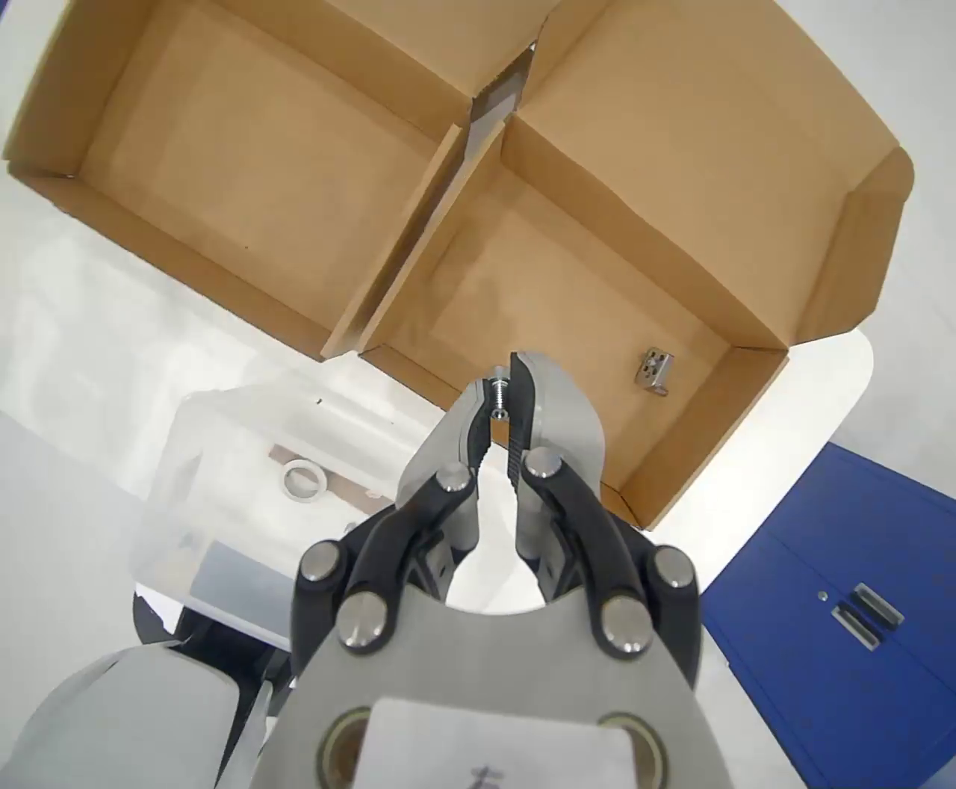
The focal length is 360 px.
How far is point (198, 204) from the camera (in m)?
0.305
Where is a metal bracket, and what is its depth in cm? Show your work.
Location: (656, 372)
Edge pixels: (649, 390), (664, 352)
Span in the image = √((664 - 649)² + (390 - 352)²) = 41 px
Physical span ≈ 4.1 cm
Distance = focal length · physical span / span in the image = 360 · 4.1 / 41 = 36.0 cm
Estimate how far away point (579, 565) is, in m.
0.069
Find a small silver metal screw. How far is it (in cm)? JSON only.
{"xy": [499, 394], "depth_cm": 12.5}
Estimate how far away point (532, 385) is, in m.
0.110
